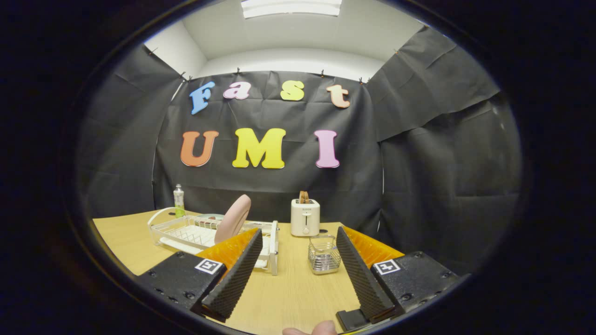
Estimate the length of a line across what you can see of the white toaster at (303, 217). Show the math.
Actual size: about 12.2 cm
Edges: (290, 217), (319, 217)
Size in pixels = 319 - 290 = 29 px
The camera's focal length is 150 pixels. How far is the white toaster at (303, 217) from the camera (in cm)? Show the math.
Distance = focal length * actual size / size in pixels = 150 * 12.2 / 29 = 63.1 cm
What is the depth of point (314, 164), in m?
0.975
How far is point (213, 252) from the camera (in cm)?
8.0
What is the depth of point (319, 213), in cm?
62.4
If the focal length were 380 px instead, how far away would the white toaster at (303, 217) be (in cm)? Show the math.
Distance = focal length * actual size / size in pixels = 380 * 12.2 / 29 = 159.9 cm
